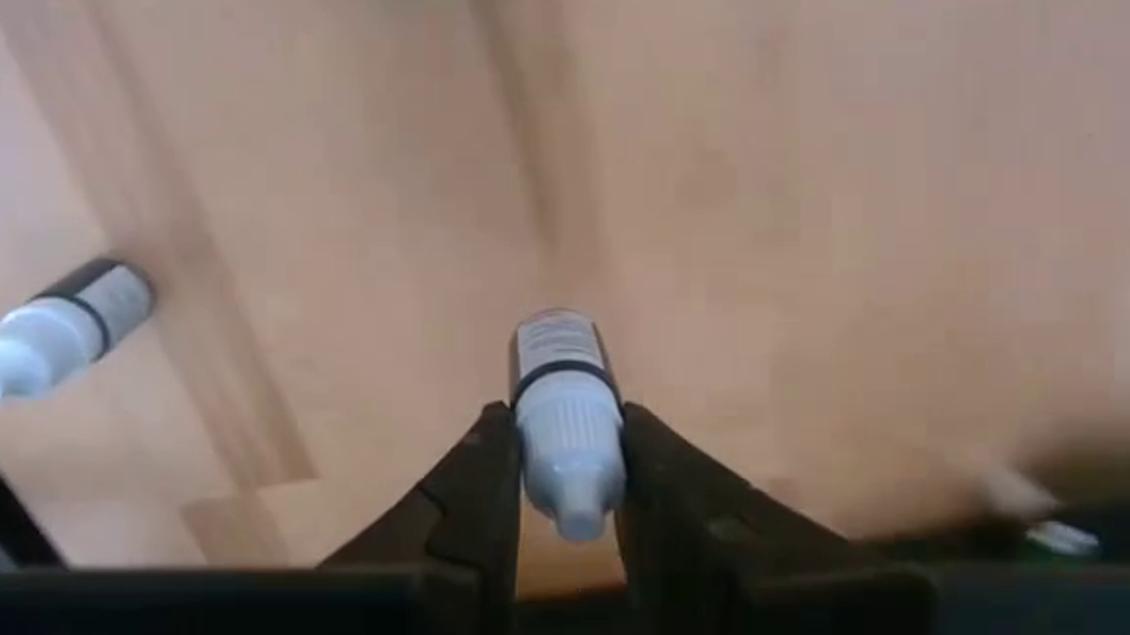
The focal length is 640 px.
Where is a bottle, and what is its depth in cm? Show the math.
Pixel: (75, 320)
Edges: (32, 298), (80, 372)
Size in the image = sqrt((80 - 32)^2 + (372 - 298)^2) = 88 px
True size: about 1.9 cm
Depth = focal length * true size / size in the image = 640 * 1.9 / 88 = 13.8 cm
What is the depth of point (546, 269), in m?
0.162
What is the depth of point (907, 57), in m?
0.141
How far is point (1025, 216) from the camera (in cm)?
15.8
